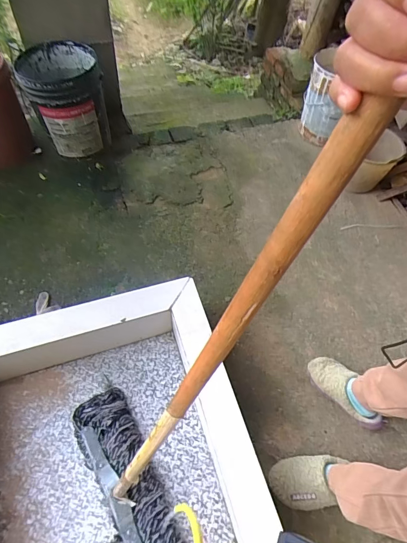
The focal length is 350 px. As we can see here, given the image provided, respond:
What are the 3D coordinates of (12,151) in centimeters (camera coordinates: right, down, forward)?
(-82.0, -51.3, 151.7)

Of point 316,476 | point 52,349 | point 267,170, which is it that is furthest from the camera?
point 267,170

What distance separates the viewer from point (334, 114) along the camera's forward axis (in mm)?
1577

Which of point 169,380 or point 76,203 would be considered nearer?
point 169,380

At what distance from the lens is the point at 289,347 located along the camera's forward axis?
1.144m

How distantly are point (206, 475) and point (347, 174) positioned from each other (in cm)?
92.0

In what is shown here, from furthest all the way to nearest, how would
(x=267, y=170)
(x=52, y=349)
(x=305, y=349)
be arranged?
1. (x=267, y=170)
2. (x=305, y=349)
3. (x=52, y=349)

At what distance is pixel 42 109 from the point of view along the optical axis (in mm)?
1377

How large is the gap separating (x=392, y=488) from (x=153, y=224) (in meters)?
1.109

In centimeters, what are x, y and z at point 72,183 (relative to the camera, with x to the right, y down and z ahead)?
(-56.6, -37.8, 151.9)

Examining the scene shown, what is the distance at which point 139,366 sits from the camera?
42.01 inches

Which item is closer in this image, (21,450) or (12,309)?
(21,450)

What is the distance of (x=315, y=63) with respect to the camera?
1524 mm

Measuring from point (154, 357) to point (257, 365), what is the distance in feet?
1.053

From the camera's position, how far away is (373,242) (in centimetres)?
142.3

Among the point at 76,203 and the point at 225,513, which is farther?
the point at 76,203

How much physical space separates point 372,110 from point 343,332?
1.097m

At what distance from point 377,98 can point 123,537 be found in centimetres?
99.6

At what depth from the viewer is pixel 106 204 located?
4.821 feet

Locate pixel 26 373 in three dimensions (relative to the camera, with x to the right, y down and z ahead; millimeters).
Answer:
(-523, 302, 1043)

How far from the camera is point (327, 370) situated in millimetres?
1040

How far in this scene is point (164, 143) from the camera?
1705 mm

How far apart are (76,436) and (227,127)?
151.5 cm
